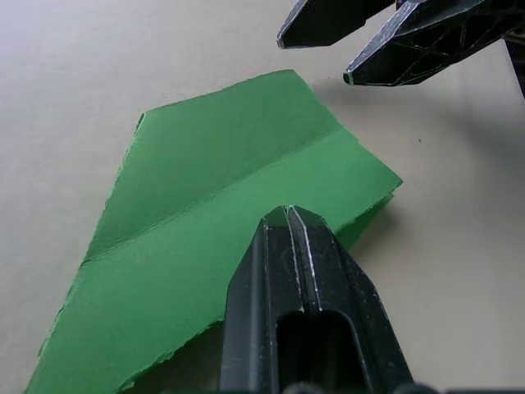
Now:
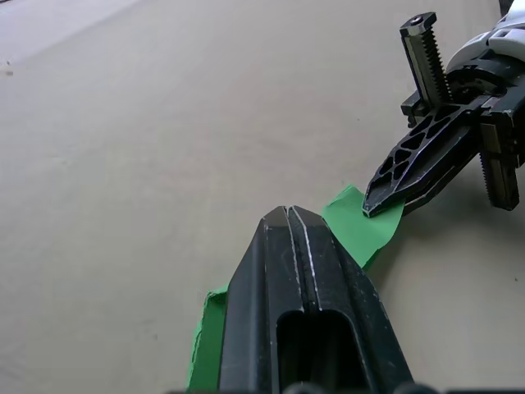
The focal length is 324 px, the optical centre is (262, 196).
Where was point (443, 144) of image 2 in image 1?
moved
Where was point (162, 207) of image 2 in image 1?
[65, 203]
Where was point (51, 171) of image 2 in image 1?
out of view
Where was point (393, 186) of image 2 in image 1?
moved
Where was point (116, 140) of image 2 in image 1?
[3, 120]
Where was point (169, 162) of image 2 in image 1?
[78, 143]
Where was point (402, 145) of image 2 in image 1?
moved
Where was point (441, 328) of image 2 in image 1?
[445, 325]
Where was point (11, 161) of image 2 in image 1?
out of view
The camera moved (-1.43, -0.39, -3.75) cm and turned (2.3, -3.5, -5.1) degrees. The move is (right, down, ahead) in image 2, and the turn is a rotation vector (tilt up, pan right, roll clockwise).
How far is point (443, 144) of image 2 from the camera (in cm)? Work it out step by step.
Match in image 1: it moved, so can't triangulate
Depth by eye ≈ 16.3 cm
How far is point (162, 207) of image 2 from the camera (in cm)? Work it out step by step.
Match in image 1: (65, 203)
Lens distortion: small
Corrected for the turn = (65, 203) rotated by (-2.3, 3.5, 5.1) degrees = (91, 199)
Shift in x = 91 - 162 = -71 px
Pixels from centre = 91 - 262 = -171 px
Depth = (focal length · move right - pixels from centre · move ahead) / shift = (324 · (-1.43) - (-171) · (-3.75)) / (-71) = (-463.32 - 641.25) / (-71) = -1104.57 / (-71) = 15.6 cm
